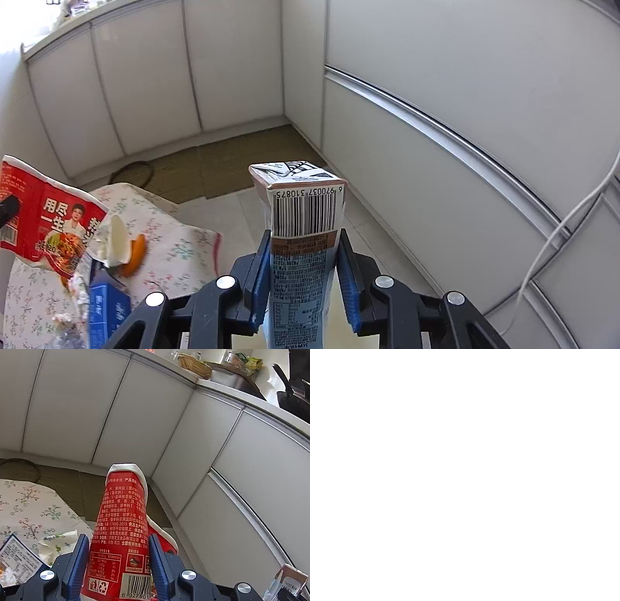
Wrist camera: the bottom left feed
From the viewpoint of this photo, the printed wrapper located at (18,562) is 226 millimeters away.
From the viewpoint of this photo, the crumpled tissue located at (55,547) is 285 millimeters away.
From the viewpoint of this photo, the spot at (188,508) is 905 millimeters away.
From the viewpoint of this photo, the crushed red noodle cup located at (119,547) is 96 millimeters away.
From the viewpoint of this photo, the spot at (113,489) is 123 millimeters away.
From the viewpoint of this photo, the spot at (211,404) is 889 millimeters away.
